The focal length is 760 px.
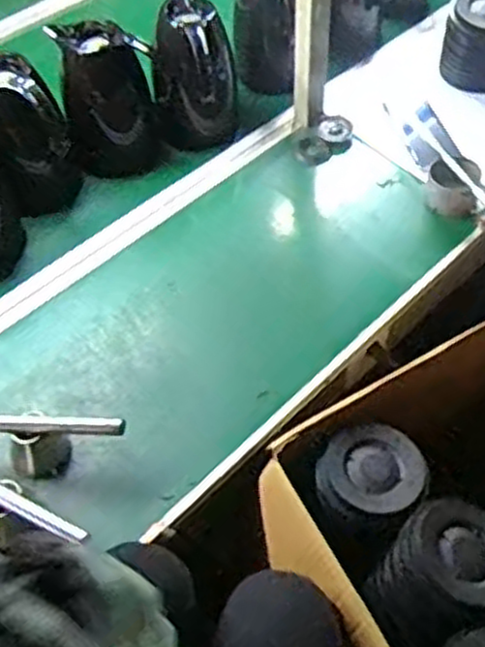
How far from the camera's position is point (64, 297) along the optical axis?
1.01m

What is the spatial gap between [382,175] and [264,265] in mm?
244

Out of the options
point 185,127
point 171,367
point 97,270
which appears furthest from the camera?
point 185,127

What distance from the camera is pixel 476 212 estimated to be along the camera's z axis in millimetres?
1044

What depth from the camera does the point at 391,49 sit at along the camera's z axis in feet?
4.24

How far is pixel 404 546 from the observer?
796 mm

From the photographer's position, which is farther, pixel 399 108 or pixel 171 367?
pixel 399 108

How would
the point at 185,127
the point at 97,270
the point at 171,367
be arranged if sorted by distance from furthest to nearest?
1. the point at 185,127
2. the point at 97,270
3. the point at 171,367

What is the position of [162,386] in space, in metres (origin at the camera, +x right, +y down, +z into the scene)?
(-0.094, 0.074, 0.911)

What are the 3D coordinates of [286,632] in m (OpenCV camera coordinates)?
(0.042, 0.288, 0.729)

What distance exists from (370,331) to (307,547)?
0.917 ft

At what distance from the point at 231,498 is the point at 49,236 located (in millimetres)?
467

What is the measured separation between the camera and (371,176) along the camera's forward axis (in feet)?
3.68

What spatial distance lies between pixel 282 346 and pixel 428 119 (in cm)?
47.9

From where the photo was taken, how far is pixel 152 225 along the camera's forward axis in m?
1.08

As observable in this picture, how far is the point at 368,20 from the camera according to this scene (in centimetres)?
128.6

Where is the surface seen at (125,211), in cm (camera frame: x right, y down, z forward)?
(-16.7, -16.0, 109.4)

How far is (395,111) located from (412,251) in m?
0.29

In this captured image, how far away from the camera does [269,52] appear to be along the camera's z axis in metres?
1.24

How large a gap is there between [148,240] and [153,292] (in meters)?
0.09

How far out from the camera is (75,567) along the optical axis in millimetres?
396

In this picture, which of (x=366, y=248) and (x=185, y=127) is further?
(x=185, y=127)
